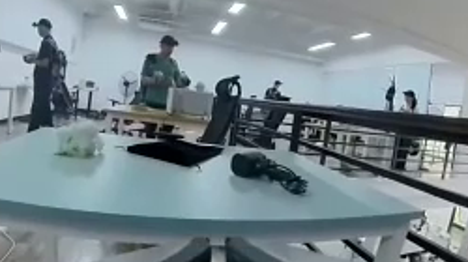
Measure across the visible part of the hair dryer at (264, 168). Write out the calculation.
Physical span ~ 21.9 cm
Endpoints: (233, 159), (306, 182)
Apparent span = sqrt((306 - 233)**2 + (182 - 159)**2) = 77 px
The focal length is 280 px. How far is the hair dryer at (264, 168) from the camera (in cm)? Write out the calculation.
Depth = focal length * physical span / apparent span = 280 * 21.9 / 77 = 79.6 cm
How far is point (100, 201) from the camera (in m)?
0.509
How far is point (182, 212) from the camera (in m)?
0.522
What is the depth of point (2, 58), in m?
3.816
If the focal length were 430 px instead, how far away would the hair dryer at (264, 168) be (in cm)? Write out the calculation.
Depth = focal length * physical span / apparent span = 430 * 21.9 / 77 = 122.3 cm
